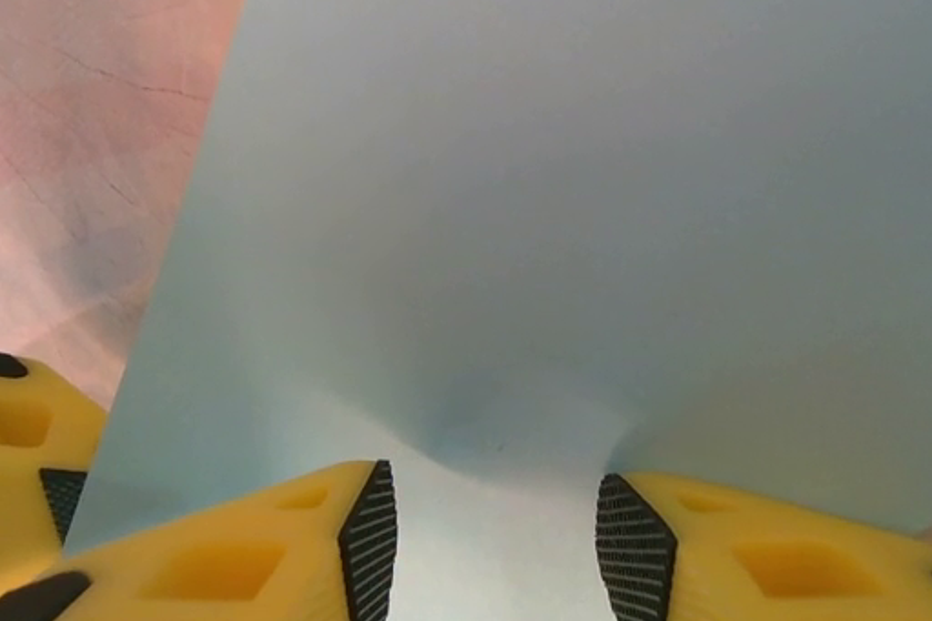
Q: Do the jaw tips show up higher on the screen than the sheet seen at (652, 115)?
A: no
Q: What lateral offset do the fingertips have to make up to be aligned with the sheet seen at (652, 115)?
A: 14 millimetres right
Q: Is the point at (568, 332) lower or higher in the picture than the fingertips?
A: higher
